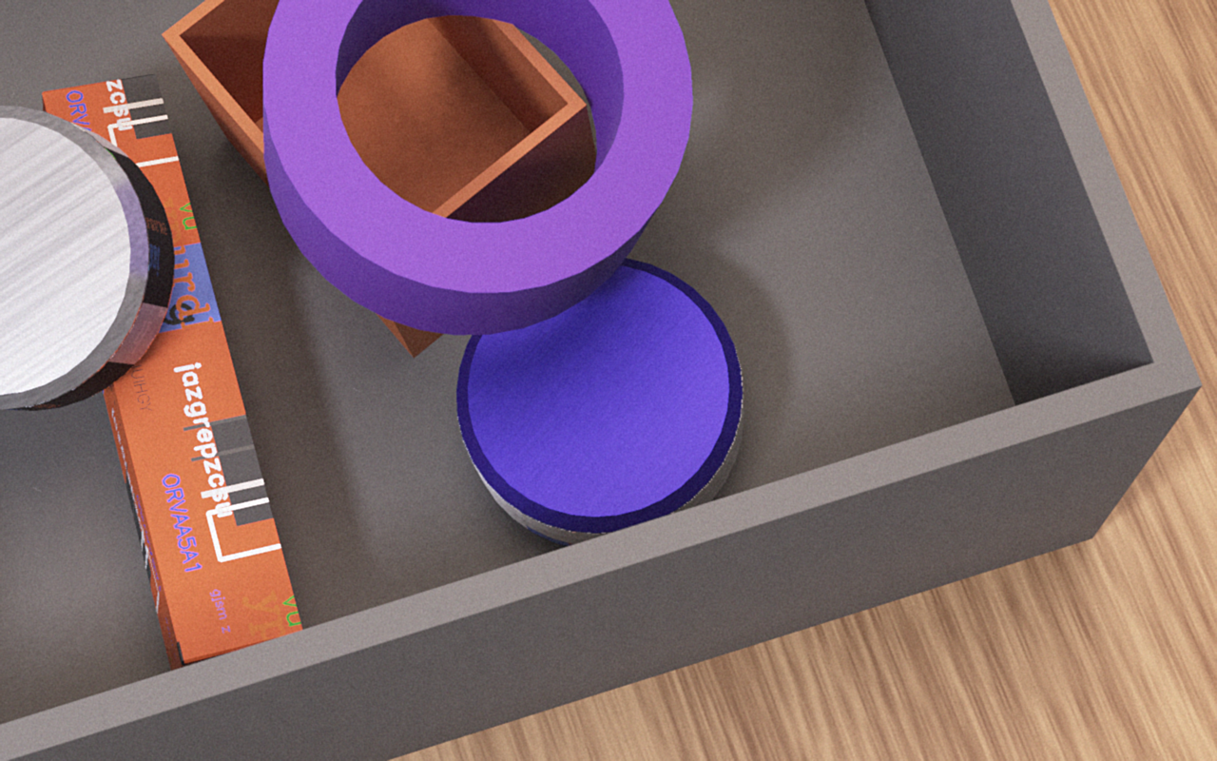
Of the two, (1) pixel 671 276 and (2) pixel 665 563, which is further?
(1) pixel 671 276

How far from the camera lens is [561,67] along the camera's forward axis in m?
0.700

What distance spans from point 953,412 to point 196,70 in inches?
9.77

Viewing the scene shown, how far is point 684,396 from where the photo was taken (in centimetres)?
63.0

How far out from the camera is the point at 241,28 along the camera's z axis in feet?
2.121

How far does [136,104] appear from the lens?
2.162ft

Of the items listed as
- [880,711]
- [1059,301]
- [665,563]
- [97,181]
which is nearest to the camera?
[665,563]

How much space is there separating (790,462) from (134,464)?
0.196 m

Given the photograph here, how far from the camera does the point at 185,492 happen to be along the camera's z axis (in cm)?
62.0

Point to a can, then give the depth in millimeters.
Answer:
[605,408], 631 millimeters

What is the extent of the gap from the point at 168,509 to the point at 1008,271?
0.249 metres

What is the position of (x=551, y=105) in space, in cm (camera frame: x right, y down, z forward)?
(-1.7, -8.1, 63.2)

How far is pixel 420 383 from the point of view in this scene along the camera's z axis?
0.674m

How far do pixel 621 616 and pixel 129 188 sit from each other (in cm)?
18.6

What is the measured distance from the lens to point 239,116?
2.024ft

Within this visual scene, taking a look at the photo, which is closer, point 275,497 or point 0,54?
point 275,497

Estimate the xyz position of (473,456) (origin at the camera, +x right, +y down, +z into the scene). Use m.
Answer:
(-0.040, 0.022, 0.633)

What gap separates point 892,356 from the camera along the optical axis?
0.666 m
